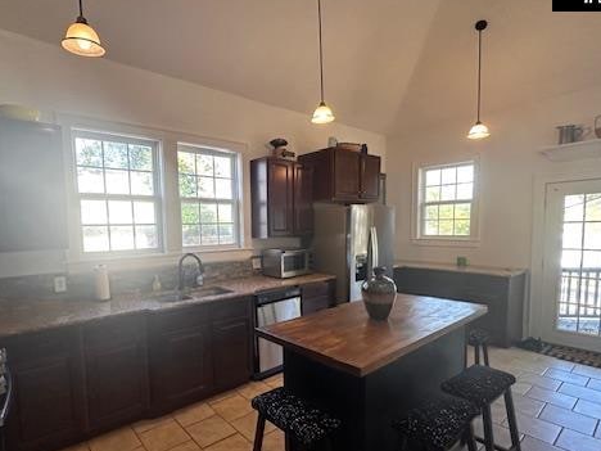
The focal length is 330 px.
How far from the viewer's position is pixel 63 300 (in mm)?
2488

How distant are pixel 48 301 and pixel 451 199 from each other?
5.12 meters

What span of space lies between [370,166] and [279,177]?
1.47 metres

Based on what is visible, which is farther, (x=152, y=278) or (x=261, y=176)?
(x=261, y=176)

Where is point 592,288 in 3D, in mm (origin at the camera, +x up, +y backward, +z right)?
(-736, -4063, 3232)

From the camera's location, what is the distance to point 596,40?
378 cm

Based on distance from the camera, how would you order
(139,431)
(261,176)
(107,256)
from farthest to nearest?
(261,176) → (107,256) → (139,431)

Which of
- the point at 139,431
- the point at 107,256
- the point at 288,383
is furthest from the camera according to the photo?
the point at 107,256

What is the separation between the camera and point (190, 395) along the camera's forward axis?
8.55ft

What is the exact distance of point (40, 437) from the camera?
187 centimetres

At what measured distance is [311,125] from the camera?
4.75 meters

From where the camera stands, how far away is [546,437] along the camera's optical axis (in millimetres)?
2398

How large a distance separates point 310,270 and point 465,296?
201 centimetres

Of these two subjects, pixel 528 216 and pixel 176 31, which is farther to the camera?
pixel 528 216

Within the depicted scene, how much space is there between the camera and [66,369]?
1982mm

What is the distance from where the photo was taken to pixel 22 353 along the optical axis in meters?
1.81

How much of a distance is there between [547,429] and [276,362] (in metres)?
2.18

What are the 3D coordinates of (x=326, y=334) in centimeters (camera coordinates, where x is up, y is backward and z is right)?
(-60, -180, 13)

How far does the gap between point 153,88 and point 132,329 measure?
7.49 ft

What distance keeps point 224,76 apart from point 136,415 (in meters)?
3.30

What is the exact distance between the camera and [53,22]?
8.17ft

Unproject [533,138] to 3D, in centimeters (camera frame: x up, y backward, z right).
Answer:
(103, -452, 280)

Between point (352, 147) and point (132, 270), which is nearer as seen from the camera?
point (132, 270)
